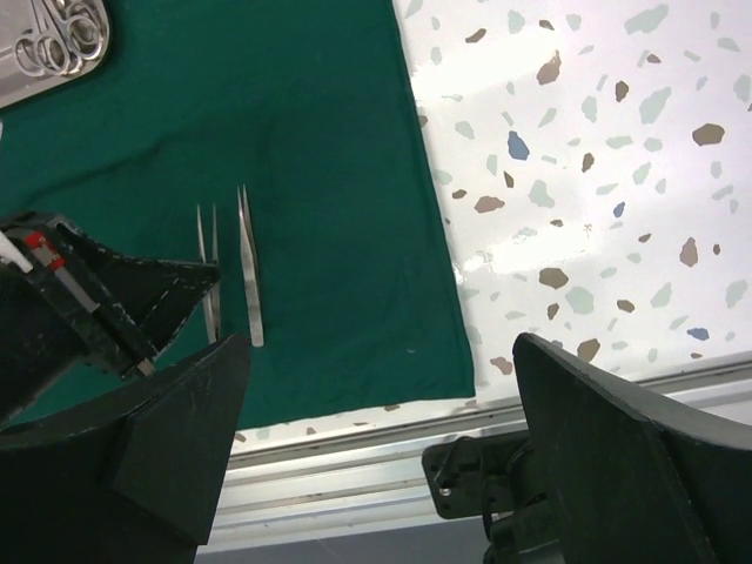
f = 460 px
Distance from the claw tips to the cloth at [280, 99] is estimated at 25.0 centimetres.
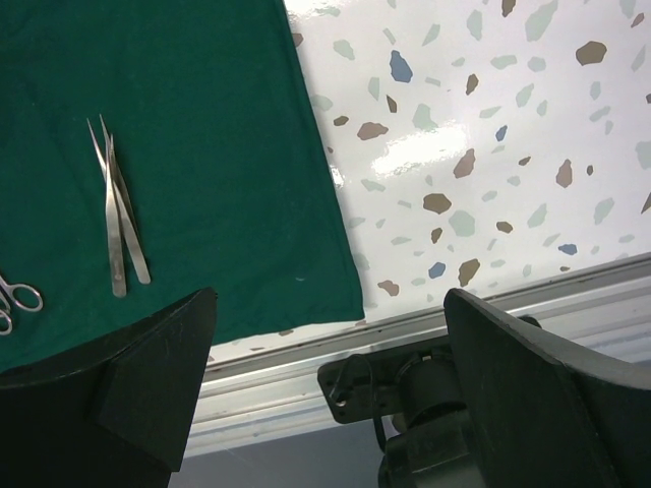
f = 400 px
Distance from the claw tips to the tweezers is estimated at 22.4 centimetres.
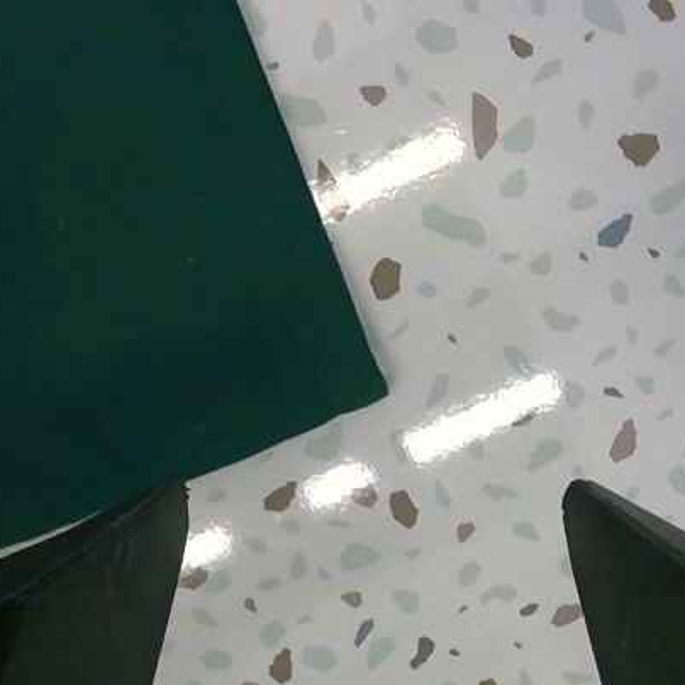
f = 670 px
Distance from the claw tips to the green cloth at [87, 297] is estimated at 20.5 centimetres.
